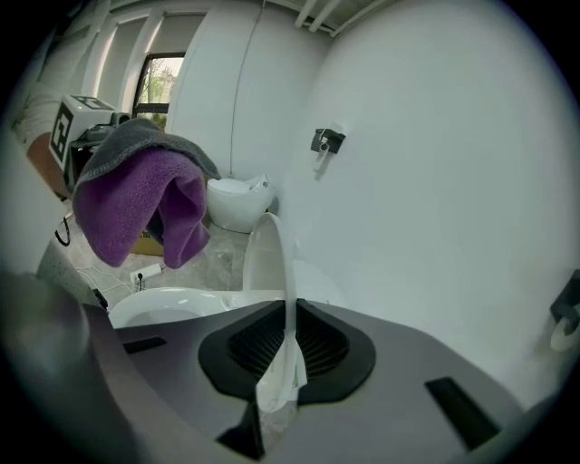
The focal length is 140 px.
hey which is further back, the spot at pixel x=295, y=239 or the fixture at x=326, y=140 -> the spot at pixel x=295, y=239
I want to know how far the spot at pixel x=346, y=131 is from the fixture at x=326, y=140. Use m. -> 0.120 meters
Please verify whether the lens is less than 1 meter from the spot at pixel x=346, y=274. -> yes
